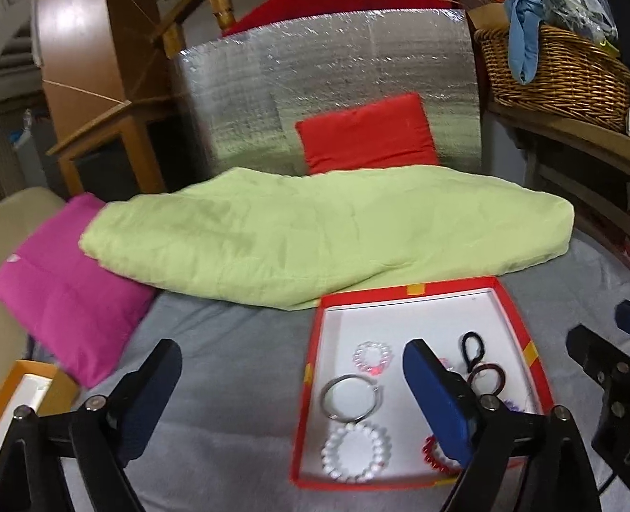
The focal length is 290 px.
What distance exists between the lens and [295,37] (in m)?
0.709

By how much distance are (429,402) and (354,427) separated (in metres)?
0.205

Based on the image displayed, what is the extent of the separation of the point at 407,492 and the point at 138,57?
3.884 feet

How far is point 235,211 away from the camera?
543mm

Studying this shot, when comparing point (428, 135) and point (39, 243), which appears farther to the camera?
point (428, 135)

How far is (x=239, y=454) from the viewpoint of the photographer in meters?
0.249

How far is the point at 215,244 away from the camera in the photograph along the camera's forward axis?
1.400 feet

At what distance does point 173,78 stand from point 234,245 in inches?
30.38

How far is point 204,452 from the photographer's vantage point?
0.249m

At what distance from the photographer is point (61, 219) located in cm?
46.4

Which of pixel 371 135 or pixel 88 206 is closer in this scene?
pixel 88 206

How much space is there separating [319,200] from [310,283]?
0.701 ft

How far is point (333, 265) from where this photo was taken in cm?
42.1

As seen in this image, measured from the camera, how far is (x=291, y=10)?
0.664 m

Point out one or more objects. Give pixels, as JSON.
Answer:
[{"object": "shiny metal bangle", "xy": [349, 398]}]

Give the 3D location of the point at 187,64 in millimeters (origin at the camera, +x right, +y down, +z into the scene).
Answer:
(-403, -636, 739)

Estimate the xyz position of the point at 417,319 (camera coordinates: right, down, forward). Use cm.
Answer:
(13.8, 8.3, 36.8)

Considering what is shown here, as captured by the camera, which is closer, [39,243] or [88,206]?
[39,243]
